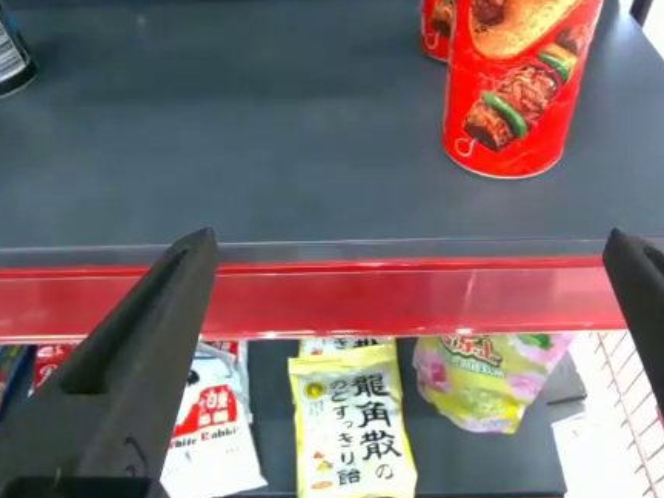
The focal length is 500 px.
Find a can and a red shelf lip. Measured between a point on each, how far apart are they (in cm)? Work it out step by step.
Can: at (523, 31), depth ≈ 22.7 cm
Red shelf lip: at (486, 294), depth ≈ 26.2 cm
Gap across the image ≈ 12.2 cm
Depth gap = 26.2 - 22.7 = 3.5 cm
Straight-line distance = √(gap across the image² + depth gap²) = √(12.2² + 3.5²) = 12.7 cm
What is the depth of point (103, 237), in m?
0.256
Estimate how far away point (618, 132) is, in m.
0.315
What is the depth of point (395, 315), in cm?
26.7
